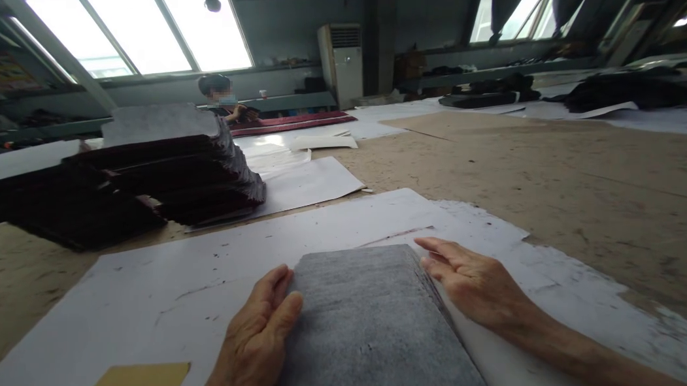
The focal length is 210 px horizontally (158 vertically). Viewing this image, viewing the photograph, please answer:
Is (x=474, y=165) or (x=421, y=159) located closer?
(x=474, y=165)

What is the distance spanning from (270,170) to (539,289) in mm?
630

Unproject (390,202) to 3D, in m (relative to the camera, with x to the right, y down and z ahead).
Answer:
(0.091, 0.026, 0.411)

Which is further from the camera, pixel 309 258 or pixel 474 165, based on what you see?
pixel 474 165

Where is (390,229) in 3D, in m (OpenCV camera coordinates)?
(0.075, 0.079, 0.338)

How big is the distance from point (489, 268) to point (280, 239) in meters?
0.285

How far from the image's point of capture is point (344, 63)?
362.7cm

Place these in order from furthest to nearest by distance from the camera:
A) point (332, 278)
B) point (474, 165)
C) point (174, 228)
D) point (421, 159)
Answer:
point (421, 159) → point (474, 165) → point (174, 228) → point (332, 278)

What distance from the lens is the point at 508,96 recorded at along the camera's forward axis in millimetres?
1154

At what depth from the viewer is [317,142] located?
0.799 meters

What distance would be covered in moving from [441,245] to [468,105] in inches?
50.58

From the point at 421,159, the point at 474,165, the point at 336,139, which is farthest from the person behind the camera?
the point at 336,139

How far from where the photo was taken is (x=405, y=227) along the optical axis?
0.337 meters

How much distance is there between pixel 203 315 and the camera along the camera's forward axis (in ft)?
0.746

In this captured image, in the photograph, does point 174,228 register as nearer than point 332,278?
No

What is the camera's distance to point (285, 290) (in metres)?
0.231

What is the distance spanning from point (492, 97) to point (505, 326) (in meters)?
1.455

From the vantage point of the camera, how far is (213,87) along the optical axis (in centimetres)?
129.6

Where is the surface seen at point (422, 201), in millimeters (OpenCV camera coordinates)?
(150, 22, 404)

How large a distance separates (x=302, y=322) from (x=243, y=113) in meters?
1.626

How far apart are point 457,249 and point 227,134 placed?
40.0 centimetres

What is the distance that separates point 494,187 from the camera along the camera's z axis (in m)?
0.427

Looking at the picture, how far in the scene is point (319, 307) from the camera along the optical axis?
213 mm
